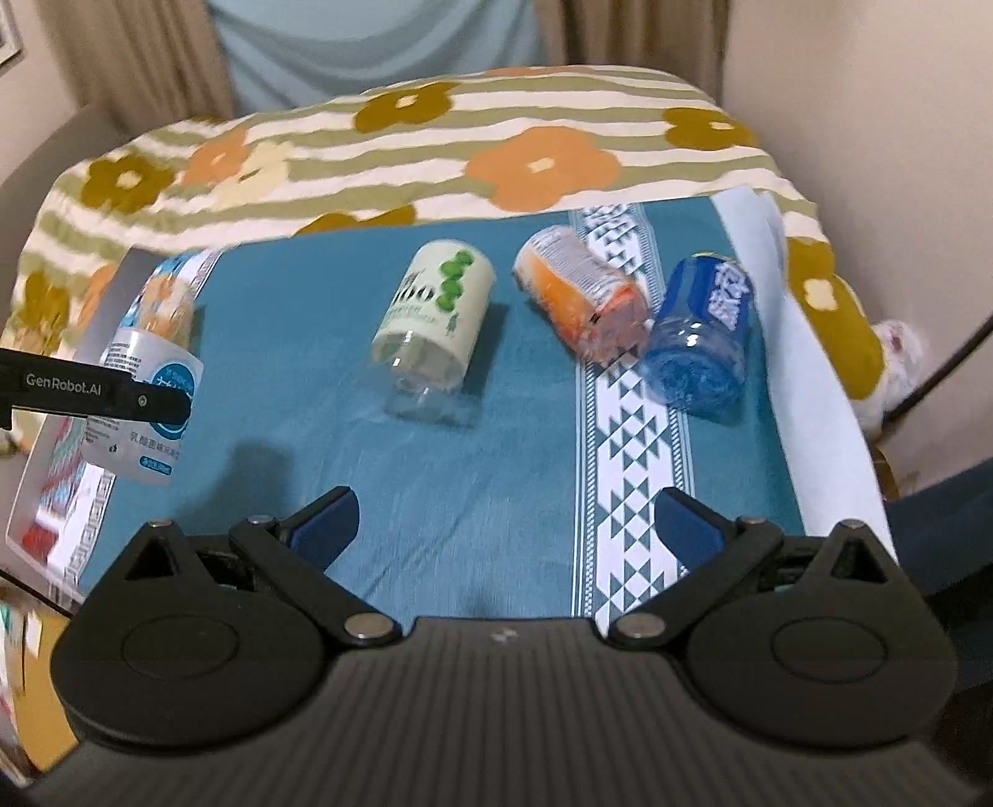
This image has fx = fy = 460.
**After the wrist spins the camera half a turn around its viewing axis, where would the blue cup at pixel x=704, y=328 be relative to the green-label cup at pixel x=437, y=310: left or right?**
left

**Would moving the gripper rightward in the image take it from the green-label cup at pixel x=437, y=310 toward the blue cup at pixel x=704, y=328?**
yes

